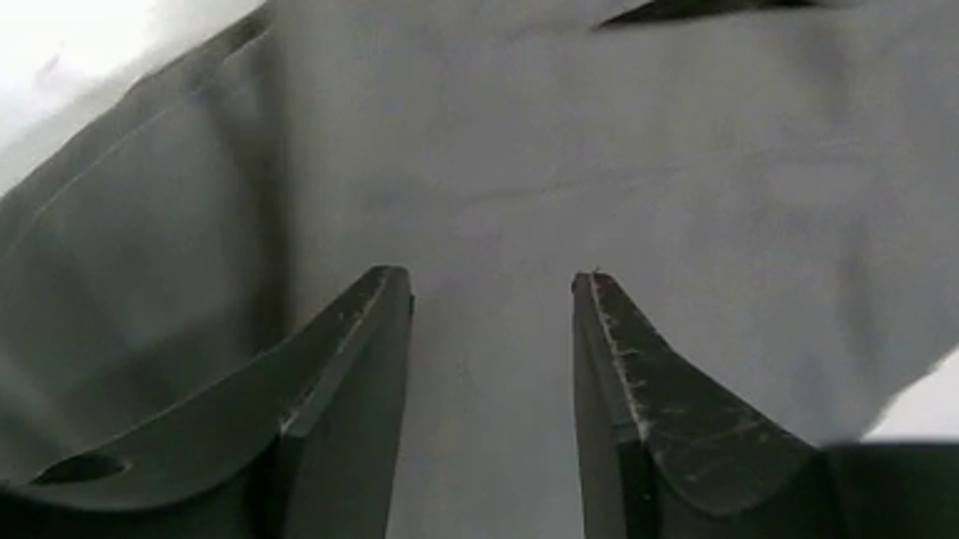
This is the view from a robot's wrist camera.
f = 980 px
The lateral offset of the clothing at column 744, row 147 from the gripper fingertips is eight centimetres to the right.
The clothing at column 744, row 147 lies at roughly thirty-two centimetres from the camera.
